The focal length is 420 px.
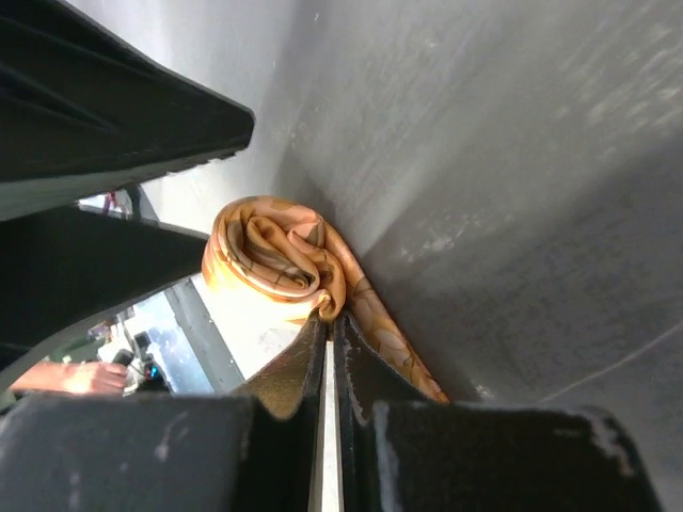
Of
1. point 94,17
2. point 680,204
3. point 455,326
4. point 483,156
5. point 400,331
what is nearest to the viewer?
point 680,204

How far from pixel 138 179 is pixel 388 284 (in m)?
0.07

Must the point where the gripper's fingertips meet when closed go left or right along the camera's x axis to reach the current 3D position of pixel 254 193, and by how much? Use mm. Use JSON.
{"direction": "left", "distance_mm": 34}

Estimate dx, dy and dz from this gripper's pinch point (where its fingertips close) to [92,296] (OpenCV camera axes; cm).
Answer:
(-9.0, -0.7, 0.7)

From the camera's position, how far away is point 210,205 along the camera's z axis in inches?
9.15

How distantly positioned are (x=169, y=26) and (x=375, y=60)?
0.439ft

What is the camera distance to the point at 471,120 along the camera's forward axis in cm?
8.3

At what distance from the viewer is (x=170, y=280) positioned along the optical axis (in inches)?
6.68

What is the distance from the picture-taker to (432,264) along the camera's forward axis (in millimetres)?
108

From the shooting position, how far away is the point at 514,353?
0.10 meters

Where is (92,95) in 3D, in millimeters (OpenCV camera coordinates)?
(-58, -38, 96)

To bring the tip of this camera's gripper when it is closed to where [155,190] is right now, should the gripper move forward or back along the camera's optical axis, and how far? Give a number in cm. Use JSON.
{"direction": "forward", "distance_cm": 17.4}

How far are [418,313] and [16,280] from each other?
14.3 cm

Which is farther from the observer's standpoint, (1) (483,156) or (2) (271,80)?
(2) (271,80)

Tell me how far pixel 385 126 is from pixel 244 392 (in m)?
0.07

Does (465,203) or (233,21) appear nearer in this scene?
(465,203)

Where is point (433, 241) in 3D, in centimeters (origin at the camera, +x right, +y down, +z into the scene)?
(2.3, -0.5, 10.5)

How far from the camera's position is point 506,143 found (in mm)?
79

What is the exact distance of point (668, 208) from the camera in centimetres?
6.2

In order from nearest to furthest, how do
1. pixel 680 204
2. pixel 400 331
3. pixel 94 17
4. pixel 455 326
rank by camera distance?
1. pixel 680 204
2. pixel 455 326
3. pixel 400 331
4. pixel 94 17

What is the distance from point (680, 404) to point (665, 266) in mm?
26

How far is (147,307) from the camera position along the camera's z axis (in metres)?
0.61

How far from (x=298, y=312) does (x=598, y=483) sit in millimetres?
104

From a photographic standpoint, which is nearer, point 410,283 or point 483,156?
point 483,156

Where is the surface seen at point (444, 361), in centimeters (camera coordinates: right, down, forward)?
(3.0, 2.9, 12.0)

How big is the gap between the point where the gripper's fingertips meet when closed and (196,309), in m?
0.24

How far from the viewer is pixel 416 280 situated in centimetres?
11.5
